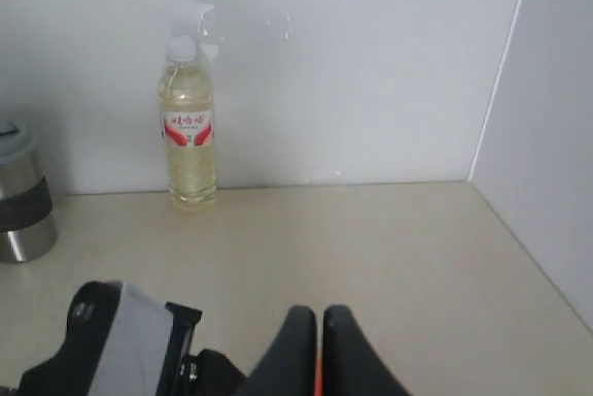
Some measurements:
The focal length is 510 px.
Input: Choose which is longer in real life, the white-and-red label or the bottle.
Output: The bottle.
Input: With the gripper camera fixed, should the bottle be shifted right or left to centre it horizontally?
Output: Right.
